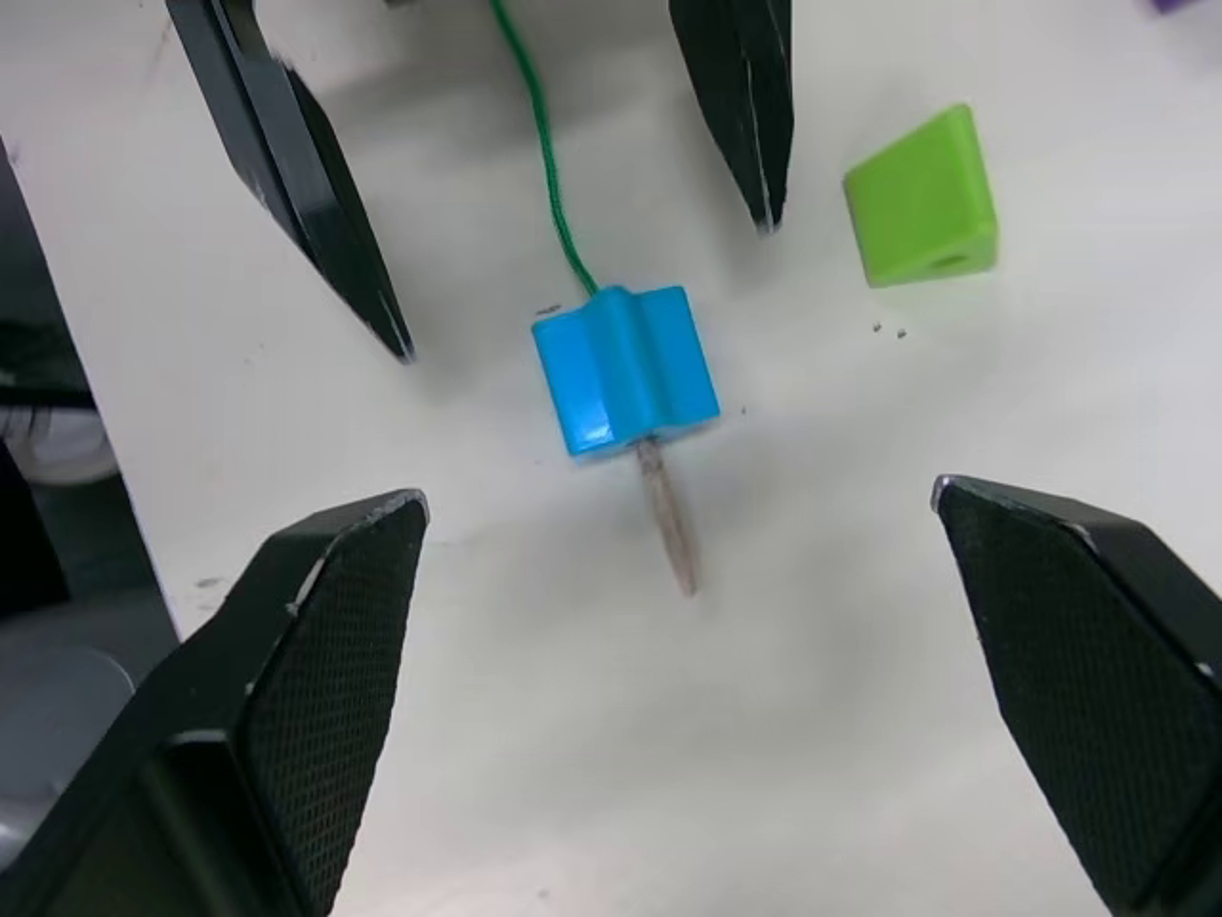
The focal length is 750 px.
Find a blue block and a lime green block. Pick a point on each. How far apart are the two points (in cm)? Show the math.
Blue block: at (625, 367), depth ≈ 15.2 cm
Lime green block: at (923, 211), depth ≈ 16.4 cm
Difference in the image plane ≈ 7.5 cm
Depth difference = 16.4 - 15.2 = 1.2 cm
Distance = √(difference in the image plane² + depth difference²) = √(7.5² + 1.2²) = 7.6 cm
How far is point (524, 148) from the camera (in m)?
0.180
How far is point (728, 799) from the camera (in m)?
0.155
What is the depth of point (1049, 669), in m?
0.077
